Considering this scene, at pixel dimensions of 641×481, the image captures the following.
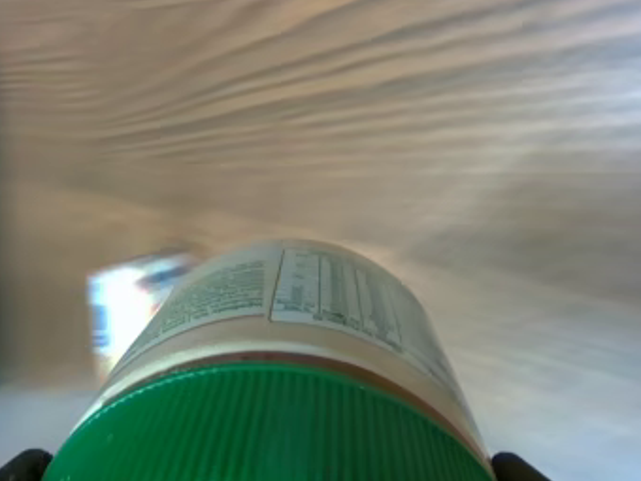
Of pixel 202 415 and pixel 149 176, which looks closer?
pixel 202 415

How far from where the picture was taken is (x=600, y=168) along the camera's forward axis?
0.232 m

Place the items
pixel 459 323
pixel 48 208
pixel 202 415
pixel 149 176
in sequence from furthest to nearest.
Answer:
pixel 48 208 → pixel 149 176 → pixel 459 323 → pixel 202 415

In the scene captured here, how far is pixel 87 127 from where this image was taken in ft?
1.370

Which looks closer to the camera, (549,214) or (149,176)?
(549,214)

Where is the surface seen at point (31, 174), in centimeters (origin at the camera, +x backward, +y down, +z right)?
(-47.1, -5.2, -23.0)

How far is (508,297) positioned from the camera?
0.259m

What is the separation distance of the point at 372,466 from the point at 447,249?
21.5 cm

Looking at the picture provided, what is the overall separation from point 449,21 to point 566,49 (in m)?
0.049

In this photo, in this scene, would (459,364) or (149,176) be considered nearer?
(459,364)

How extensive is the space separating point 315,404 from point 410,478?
1.3 cm

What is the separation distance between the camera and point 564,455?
0.254 meters

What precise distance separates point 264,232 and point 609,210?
17.0 cm

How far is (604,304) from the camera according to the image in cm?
23.7

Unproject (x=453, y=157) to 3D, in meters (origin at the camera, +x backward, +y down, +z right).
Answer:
(-0.265, -0.035, 0.055)

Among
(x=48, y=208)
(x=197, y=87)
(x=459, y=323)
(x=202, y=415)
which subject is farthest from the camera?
(x=48, y=208)

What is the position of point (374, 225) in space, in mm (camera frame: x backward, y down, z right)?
(-292, -7, 25)

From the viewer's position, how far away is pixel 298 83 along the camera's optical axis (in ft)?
1.007

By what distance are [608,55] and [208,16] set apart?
0.676ft

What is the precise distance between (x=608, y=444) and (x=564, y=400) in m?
0.022

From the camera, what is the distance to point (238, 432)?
0.064 meters

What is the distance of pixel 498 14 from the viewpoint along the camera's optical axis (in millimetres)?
246

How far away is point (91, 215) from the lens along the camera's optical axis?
43.1cm
